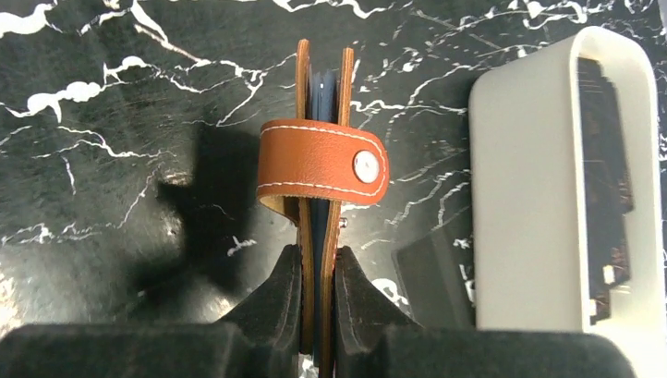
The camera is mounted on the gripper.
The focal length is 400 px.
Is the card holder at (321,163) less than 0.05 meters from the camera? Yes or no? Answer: no
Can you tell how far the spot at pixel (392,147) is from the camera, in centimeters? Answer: 26.3
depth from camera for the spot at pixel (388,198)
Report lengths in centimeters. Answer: 25.9
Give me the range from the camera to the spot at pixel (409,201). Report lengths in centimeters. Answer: 26.8
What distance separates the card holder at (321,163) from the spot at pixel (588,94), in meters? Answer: 0.232
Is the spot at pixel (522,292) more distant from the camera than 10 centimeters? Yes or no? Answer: yes
